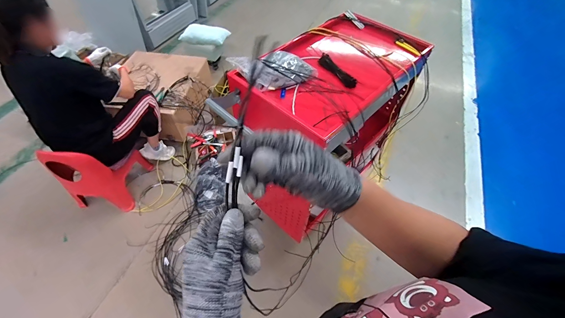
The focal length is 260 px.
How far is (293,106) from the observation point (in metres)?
0.82

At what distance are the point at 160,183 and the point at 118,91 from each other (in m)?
0.59

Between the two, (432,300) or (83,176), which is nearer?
(432,300)

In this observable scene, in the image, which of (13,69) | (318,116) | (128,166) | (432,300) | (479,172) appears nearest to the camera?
(432,300)

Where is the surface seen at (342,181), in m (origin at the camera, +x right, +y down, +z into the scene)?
(0.065, 0.024, 0.276)

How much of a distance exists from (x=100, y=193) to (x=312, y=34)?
54.07 inches

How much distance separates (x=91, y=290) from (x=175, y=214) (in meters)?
0.50

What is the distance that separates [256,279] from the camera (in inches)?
47.63

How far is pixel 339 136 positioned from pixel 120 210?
129.3 cm

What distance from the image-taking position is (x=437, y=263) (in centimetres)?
32.2

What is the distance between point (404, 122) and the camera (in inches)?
45.74

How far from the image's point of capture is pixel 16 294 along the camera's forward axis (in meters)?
1.19

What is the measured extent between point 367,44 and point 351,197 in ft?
3.37

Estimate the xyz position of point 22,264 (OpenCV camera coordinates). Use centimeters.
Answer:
(-128.0, 52.0, 126.1)

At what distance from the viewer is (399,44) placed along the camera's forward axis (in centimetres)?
102.8

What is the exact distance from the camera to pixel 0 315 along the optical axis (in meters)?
1.14

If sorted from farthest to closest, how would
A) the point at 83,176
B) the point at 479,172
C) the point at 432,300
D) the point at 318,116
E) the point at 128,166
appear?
the point at 479,172 → the point at 128,166 → the point at 83,176 → the point at 318,116 → the point at 432,300

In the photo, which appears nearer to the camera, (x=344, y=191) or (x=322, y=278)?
(x=344, y=191)

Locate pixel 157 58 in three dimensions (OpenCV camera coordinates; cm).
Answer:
(-91.4, -73.7, 188.2)

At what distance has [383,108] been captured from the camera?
1.30 metres

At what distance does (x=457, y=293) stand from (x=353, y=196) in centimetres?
12.3

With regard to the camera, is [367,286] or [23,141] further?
[23,141]

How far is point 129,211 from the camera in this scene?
4.782 ft
